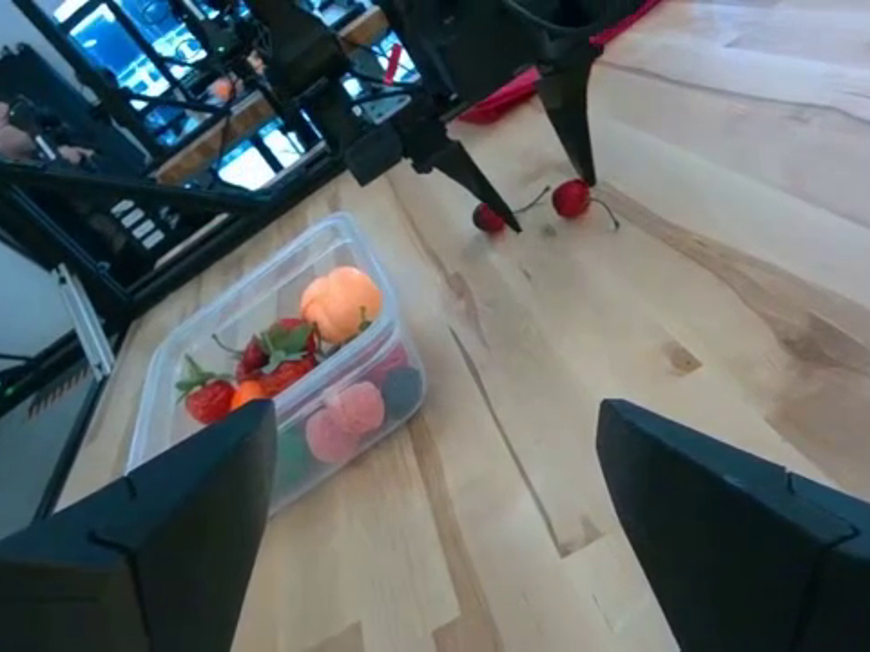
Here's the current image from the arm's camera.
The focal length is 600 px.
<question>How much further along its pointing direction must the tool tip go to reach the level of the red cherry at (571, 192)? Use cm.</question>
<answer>about 26.7 centimeters</answer>
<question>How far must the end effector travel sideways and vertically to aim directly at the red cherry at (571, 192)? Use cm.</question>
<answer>right: 9.2 centimeters; up: 0.5 centimeters</answer>
